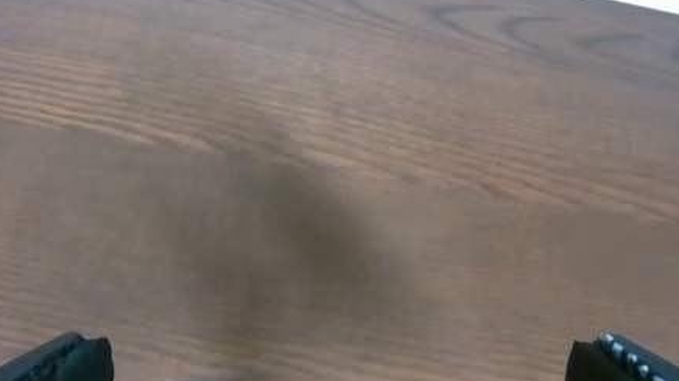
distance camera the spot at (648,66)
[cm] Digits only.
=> 62.5
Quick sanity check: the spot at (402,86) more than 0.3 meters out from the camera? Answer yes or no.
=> yes
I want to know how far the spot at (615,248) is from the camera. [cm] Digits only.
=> 47.6
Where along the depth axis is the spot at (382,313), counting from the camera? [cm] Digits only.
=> 40.4
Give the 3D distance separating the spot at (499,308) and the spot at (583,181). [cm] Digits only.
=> 18.0
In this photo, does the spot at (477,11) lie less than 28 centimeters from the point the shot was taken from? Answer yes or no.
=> no
